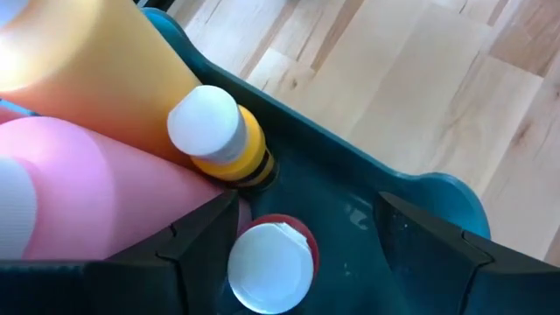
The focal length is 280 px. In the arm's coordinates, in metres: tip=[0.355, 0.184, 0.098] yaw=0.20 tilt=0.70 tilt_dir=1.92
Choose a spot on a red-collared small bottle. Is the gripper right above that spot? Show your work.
Red-collared small bottle: pixel (272, 264)
Going straight down, the gripper lands at: (313, 229)
Gap right in the image ≈ -0.011 m
Gap up in the image ≈ -0.020 m
Image right, in the arm's axes = (cos(yaw), sin(yaw)) = (cos(0.20), sin(0.20)) = (0.980, 0.199)
Image up, in the arm's axes = (-sin(yaw), cos(yaw)) = (-0.199, 0.980)
Move = gap right * image right + gap up * image up = -0.011 * (0.980, 0.199) + (-0.020) * (-0.199, 0.980) = (-0.007, -0.022) m
New position = tip + move = (0.355, 0.184) + (-0.007, -0.022) = (0.348, 0.162) m
Length of the move = sqrt((-0.007)^2 + (-0.022)^2) = 0.023 m
Lined up (within 0.02 m)? 0.023 >= 0.02, so no
